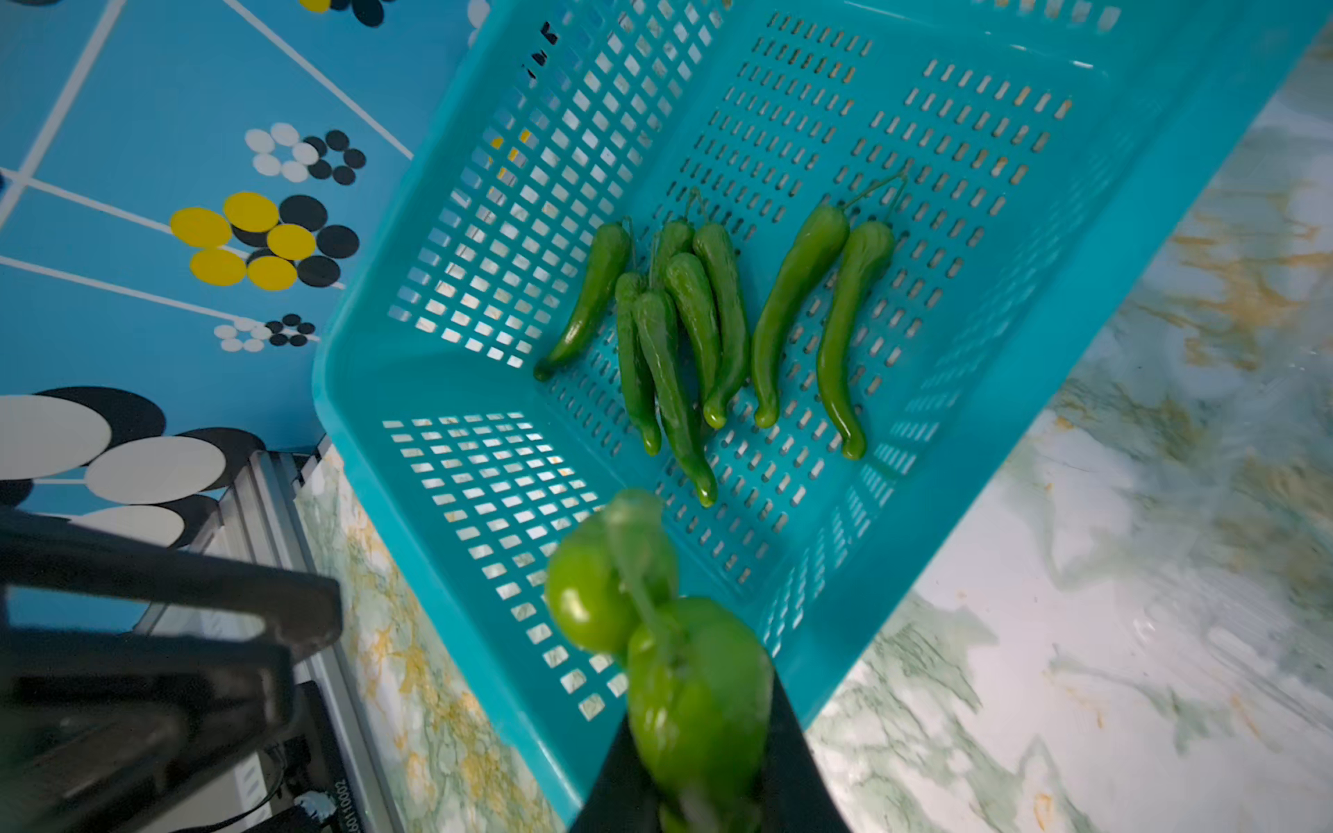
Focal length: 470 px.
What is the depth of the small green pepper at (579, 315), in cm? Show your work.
True span ≈ 9.7 cm
Edge pixels: (553, 373), (621, 227)
Span in pixels = √((621 − 553)² + (373 − 227)²) = 161 px
Depth = focal length × true span ÷ span in pixels = 470 × 9.7 ÷ 161 = 28.3 cm
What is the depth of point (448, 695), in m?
0.30
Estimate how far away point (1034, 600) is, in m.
0.18
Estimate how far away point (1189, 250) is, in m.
0.18
